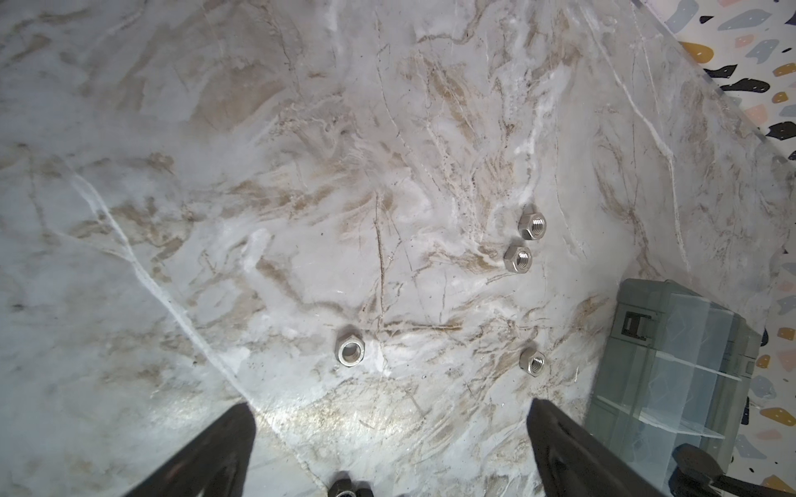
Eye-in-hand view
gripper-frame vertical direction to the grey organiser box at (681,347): down
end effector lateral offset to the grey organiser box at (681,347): right by 13.3 inches
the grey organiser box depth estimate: 12.8 inches
